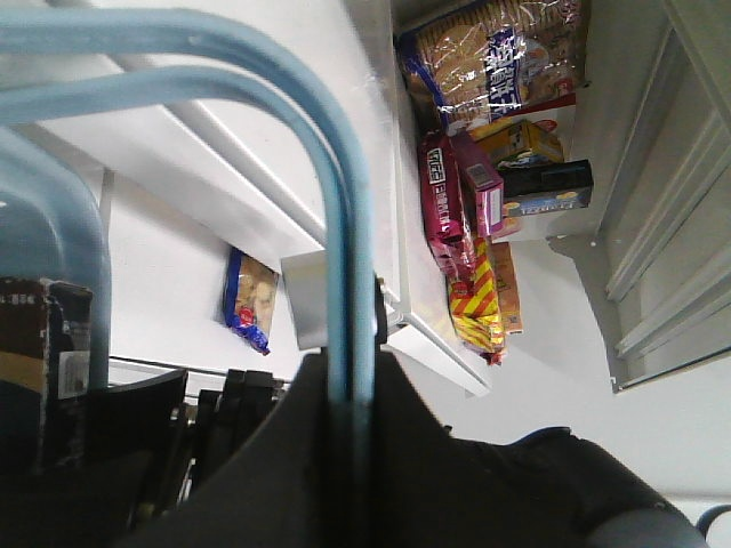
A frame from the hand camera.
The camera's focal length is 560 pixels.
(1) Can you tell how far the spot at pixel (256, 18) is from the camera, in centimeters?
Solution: 25.5 cm
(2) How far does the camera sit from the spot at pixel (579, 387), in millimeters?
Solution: 1363 mm
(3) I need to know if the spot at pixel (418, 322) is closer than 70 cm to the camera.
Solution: Yes
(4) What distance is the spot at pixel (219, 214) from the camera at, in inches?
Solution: 9.7 in
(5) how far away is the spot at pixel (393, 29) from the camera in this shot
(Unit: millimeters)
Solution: 585 mm
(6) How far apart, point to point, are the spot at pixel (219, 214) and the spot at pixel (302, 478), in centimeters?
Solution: 18.6 cm
